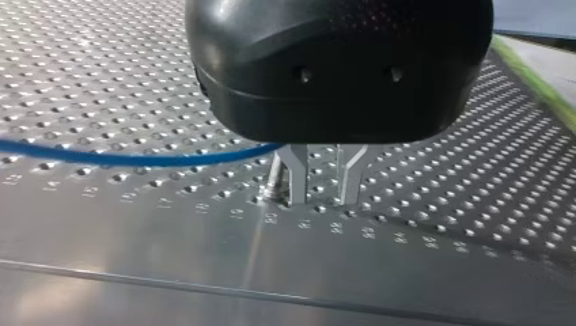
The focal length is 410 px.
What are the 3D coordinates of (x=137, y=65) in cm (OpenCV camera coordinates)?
(-13.4, -9.5, 35.8)

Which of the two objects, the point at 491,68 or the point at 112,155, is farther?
the point at 491,68

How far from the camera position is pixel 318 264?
219 mm

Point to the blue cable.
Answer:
(136, 159)

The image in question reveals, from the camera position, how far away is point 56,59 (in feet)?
1.099

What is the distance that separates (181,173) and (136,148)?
3.6 centimetres

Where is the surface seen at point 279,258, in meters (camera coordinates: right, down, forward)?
(-0.007, 0.044, 0.216)

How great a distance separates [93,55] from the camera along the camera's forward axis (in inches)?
13.98

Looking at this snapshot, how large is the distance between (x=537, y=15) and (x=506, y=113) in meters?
0.596

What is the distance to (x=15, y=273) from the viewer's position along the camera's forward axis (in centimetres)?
17.7

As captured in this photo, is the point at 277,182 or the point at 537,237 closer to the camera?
the point at 277,182

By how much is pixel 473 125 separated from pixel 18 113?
0.386 meters

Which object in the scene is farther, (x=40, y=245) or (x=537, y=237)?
(x=537, y=237)

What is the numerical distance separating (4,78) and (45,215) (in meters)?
0.154

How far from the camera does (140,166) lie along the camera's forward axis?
25.2cm

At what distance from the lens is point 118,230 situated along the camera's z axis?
208 millimetres

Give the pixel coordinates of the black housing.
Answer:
[340,67]

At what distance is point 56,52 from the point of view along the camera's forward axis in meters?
0.345

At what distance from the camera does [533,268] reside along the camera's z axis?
256 mm
